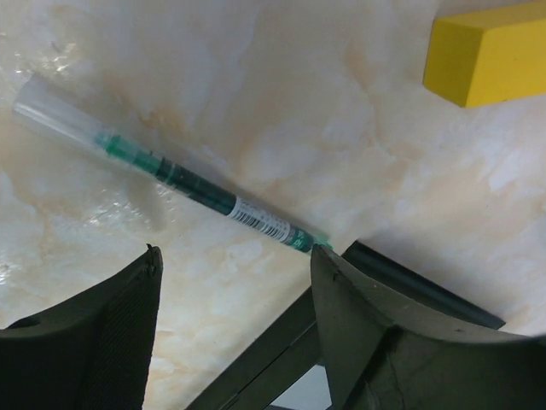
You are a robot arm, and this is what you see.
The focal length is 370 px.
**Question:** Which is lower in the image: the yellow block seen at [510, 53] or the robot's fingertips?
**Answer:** In the image, the robot's fingertips appear lower than the yellow block seen at [510, 53].

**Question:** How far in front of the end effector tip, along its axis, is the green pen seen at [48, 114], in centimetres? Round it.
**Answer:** Approximately 2cm.

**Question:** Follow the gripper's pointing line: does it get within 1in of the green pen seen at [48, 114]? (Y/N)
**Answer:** N

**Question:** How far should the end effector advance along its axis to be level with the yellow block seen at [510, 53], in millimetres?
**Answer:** Roughly 29mm ahead of the tips.

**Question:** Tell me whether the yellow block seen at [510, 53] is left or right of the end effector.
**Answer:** Confirmed: right.

